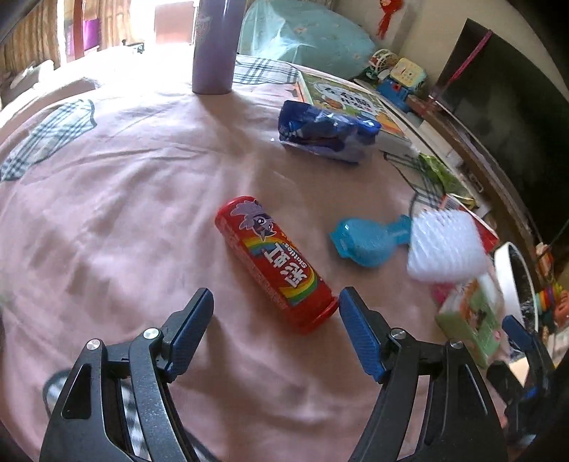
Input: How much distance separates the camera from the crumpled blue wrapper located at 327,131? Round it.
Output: The crumpled blue wrapper located at 327,131 sits about 0.18 meters away.
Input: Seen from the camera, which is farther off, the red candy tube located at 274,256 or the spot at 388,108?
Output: The spot at 388,108 is further.
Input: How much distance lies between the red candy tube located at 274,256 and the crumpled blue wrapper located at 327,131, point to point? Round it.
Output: 0.13 meters
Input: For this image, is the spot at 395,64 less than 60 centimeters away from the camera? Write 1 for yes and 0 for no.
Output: 0
